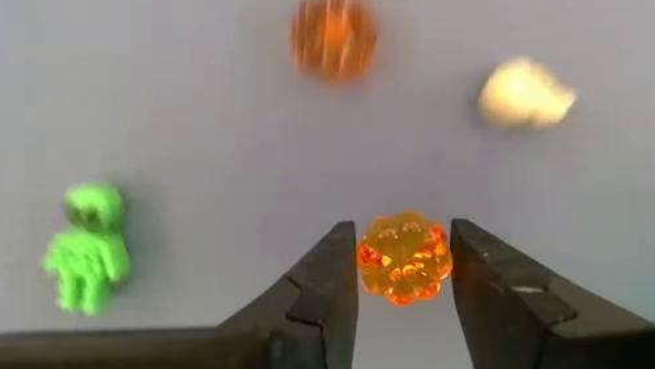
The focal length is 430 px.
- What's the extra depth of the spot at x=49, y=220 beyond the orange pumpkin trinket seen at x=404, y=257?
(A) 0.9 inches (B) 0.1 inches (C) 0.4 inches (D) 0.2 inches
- (A) 0.9 inches
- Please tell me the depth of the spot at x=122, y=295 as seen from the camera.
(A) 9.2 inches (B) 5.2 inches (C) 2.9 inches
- (B) 5.2 inches
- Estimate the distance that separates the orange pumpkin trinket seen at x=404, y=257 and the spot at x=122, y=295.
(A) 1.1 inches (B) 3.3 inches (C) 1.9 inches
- (B) 3.3 inches
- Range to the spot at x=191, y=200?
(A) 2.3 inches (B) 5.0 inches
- (B) 5.0 inches
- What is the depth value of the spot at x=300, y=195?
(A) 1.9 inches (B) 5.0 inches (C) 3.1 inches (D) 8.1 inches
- (B) 5.0 inches
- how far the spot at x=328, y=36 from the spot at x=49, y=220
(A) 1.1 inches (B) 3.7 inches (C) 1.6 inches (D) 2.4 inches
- (B) 3.7 inches
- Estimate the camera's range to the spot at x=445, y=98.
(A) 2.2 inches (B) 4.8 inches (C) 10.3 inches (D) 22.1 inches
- (B) 4.8 inches
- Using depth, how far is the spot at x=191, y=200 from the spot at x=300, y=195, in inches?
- 1.2 inches
